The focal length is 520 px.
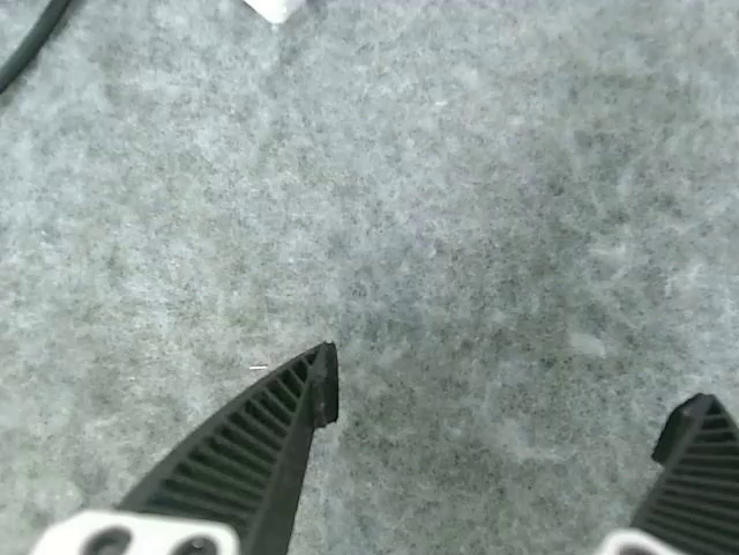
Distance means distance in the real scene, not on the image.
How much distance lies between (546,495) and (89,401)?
121mm

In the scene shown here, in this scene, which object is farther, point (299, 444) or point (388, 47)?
point (388, 47)

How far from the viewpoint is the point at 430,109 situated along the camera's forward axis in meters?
0.146

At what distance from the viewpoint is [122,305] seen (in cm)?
14.0

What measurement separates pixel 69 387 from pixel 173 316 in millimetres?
32

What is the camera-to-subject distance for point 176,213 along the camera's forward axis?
0.468 ft

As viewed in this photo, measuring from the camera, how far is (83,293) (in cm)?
14.0

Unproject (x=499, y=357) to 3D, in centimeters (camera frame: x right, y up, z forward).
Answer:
(3.2, -2.1, 13.9)

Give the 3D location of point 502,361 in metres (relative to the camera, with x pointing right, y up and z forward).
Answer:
(0.032, -0.022, 0.139)

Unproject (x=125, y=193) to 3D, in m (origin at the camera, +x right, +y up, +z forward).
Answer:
(-0.070, 0.023, 0.143)

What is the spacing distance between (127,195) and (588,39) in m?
0.136

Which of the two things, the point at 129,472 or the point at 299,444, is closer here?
the point at 299,444

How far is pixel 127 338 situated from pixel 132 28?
0.286 feet

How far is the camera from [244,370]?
0.138 m

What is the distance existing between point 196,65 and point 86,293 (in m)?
0.070

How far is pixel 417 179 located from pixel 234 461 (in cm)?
8.8

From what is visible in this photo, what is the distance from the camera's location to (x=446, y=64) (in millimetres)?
147

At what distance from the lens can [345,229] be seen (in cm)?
14.2

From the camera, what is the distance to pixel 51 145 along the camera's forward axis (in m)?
0.144

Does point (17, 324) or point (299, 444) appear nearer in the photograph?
point (299, 444)

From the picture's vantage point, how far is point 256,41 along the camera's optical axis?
148 mm
